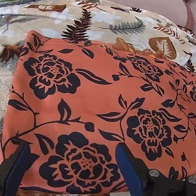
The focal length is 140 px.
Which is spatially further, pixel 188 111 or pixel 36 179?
pixel 188 111

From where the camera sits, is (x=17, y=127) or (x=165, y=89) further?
(x=165, y=89)

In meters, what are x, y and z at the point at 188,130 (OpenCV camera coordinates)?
(0.152, 0.049, 0.200)

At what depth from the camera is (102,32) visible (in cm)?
35.5

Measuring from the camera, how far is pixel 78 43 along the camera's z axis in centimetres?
24.3

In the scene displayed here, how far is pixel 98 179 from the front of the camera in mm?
123

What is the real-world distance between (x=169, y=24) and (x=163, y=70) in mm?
512

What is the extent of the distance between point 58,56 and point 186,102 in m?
0.239

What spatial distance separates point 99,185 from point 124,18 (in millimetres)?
507

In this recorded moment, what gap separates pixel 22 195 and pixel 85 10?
1.602 ft

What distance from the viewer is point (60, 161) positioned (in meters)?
0.124

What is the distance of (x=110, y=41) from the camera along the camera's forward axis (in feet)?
1.108

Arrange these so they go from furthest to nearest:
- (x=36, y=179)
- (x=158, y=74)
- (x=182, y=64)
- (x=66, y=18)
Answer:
(x=182, y=64) > (x=66, y=18) > (x=158, y=74) > (x=36, y=179)

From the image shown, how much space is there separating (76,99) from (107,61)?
0.305 feet

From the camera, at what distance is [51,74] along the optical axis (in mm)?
179

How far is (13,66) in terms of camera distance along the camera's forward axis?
206mm

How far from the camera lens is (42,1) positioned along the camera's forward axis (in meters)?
0.414

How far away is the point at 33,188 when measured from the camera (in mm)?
101

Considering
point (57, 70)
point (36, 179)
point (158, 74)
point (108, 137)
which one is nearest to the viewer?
point (36, 179)

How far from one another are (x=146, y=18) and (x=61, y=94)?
56.2 centimetres

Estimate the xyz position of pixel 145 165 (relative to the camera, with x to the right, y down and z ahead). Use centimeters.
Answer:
(3.2, 4.3, 8.3)

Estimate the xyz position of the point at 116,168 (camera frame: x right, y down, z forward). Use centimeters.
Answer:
(2.1, 7.1, 13.5)

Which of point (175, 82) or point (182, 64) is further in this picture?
point (182, 64)
